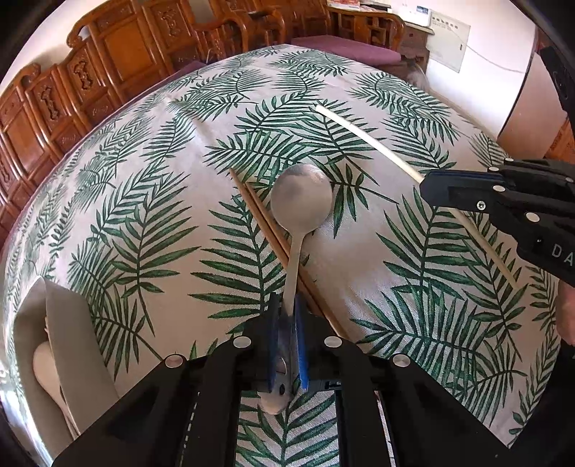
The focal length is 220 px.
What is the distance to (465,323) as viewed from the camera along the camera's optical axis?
0.110m

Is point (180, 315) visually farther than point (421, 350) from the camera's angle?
Yes

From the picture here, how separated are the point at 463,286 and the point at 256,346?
0.148 meters

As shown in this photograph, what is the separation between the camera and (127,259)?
0.154 m

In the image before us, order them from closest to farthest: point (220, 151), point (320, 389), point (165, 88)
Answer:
1. point (320, 389)
2. point (220, 151)
3. point (165, 88)

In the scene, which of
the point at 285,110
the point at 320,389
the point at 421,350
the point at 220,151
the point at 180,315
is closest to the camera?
the point at 320,389

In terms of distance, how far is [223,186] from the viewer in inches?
6.97

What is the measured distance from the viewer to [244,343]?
3.06 inches

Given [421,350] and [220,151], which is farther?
[220,151]

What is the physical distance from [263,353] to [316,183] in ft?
0.396

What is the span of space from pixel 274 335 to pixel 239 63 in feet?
1.668

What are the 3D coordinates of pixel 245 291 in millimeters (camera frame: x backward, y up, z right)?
(-136, -30, -26)

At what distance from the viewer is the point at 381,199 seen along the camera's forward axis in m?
0.159

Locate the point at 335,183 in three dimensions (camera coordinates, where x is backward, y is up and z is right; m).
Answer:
(-0.169, 0.049, 0.038)

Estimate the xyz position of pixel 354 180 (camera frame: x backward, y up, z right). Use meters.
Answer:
(-0.169, 0.052, 0.055)

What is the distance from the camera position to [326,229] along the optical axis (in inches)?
5.95

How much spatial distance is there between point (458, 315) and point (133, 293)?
0.792 ft

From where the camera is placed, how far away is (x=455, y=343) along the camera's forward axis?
105 mm

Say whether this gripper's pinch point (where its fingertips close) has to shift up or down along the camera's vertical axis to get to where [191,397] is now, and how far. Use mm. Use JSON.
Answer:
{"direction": "down", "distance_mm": 17}

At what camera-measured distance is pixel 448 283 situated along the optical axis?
0.124 m

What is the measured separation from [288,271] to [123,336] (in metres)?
0.138

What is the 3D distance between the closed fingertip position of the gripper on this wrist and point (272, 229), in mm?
52

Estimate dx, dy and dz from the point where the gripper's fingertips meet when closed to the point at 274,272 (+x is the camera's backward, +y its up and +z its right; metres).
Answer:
(-0.010, 0.017, -0.008)

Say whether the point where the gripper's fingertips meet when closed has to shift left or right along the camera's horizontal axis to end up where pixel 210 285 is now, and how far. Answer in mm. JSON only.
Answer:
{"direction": "left", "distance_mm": 51}

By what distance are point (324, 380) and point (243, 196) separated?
0.469 ft

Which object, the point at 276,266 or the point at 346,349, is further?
the point at 276,266

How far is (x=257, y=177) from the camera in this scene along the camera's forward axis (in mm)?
178
